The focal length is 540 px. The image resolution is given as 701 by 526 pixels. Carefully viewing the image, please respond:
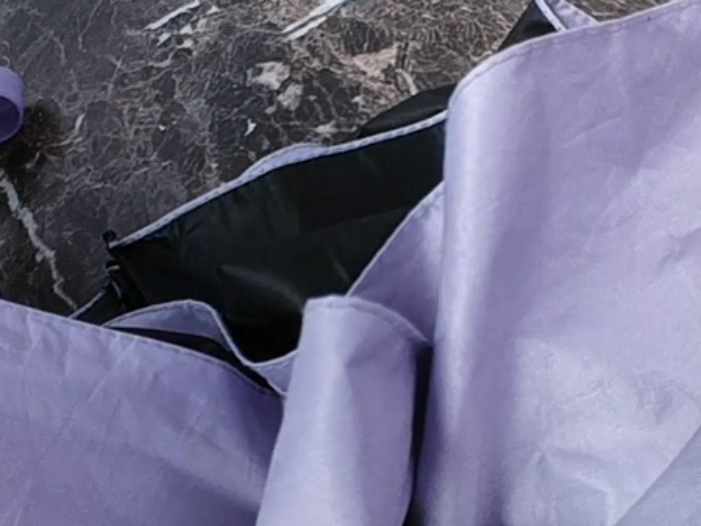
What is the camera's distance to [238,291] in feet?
0.406

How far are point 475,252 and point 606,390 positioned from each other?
0.036 meters

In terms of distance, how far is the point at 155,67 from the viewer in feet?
0.617

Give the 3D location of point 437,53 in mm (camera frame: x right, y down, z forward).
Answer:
(27, -64, 155)

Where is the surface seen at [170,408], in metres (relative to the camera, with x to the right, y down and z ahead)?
(-0.038, 0.031, 0.106)

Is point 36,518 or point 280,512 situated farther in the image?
point 36,518

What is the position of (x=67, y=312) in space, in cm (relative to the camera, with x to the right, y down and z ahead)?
(-8.6, 1.6, 14.8)

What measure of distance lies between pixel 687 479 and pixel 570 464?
2.3 centimetres

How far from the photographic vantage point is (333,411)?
68 mm

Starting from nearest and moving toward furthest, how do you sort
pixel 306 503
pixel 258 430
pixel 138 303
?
pixel 306 503 → pixel 258 430 → pixel 138 303

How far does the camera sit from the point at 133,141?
0.173 metres

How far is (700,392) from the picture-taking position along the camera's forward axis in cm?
8.1

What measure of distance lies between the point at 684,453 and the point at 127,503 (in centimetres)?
10.8

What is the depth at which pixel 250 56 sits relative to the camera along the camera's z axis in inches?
6.91

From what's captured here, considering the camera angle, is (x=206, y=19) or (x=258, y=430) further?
(x=206, y=19)

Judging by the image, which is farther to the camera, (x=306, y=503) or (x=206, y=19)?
(x=206, y=19)

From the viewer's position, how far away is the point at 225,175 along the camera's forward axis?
154mm

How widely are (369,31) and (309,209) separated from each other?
7.9cm

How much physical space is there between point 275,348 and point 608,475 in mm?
75

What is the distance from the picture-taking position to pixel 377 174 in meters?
0.120

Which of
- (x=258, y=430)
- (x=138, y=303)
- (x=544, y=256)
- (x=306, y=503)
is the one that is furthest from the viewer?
(x=138, y=303)

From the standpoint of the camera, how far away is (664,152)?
0.090 metres

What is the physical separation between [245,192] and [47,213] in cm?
9.3
